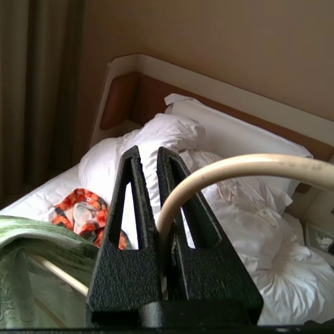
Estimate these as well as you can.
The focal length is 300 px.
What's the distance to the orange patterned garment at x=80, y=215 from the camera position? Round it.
4 ft.
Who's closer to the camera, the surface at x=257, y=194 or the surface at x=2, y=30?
The surface at x=257, y=194.
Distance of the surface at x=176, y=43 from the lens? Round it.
6 ft.
